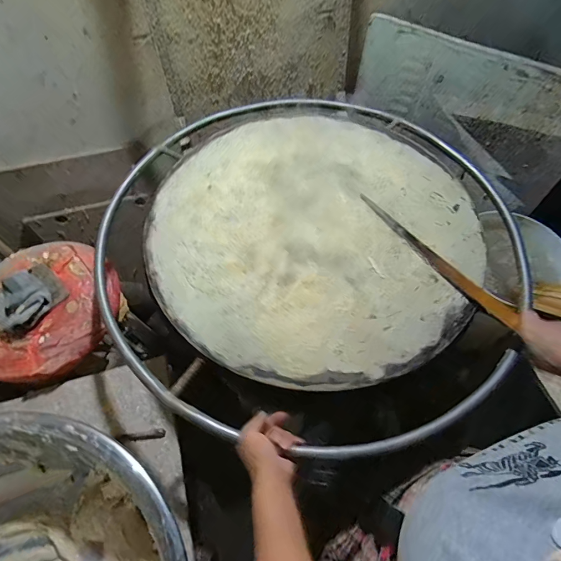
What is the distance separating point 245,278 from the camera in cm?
63.0

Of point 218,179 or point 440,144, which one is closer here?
point 218,179

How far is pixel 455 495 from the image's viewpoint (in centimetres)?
26.4

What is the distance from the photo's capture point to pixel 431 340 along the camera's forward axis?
1.890 ft

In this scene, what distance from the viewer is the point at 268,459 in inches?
18.87

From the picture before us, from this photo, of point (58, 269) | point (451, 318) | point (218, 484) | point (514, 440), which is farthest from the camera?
point (218, 484)

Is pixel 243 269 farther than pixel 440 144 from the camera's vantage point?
No

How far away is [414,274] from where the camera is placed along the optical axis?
636 mm

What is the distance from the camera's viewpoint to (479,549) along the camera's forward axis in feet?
0.735

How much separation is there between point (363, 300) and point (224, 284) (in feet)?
0.789

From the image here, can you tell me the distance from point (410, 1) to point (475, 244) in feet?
2.454

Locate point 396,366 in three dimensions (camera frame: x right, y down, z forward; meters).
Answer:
(0.180, 0.133, 0.557)

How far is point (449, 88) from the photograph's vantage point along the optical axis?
2.926 feet

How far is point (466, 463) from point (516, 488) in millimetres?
43

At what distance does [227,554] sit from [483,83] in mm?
1362

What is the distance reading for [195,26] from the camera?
2.732 feet

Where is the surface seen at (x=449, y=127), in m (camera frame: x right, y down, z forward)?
(0.457, -0.414, 0.970)

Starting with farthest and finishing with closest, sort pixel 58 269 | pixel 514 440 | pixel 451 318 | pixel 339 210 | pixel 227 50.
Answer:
pixel 227 50 > pixel 58 269 > pixel 339 210 > pixel 451 318 > pixel 514 440

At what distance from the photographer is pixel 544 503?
236 mm

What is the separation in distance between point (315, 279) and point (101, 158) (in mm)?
778

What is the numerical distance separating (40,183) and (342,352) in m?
0.976

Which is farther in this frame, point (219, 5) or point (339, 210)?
point (219, 5)

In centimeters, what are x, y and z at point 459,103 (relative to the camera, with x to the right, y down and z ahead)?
(45.6, -44.9, 91.1)
